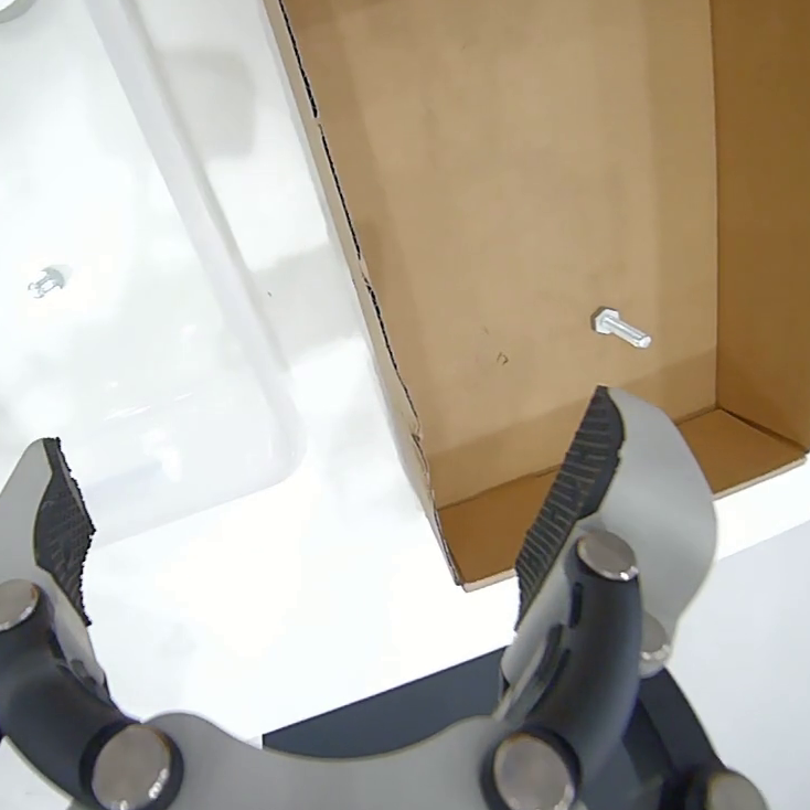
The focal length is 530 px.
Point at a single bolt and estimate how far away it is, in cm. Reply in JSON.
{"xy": [621, 329], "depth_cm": 29.7}
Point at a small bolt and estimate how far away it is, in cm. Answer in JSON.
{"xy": [48, 281], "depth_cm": 25.3}
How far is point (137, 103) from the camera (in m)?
0.224
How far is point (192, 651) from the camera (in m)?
0.376
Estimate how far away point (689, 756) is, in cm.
7.1
